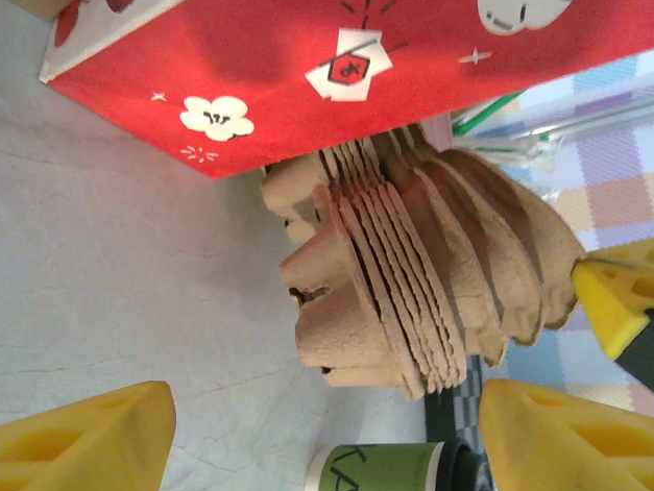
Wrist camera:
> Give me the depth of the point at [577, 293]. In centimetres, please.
18.3
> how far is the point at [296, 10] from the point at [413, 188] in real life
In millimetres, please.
94
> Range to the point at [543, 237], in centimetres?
18.1
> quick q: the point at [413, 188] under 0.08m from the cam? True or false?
False
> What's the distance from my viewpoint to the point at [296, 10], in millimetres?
146
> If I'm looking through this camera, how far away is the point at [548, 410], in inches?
2.9
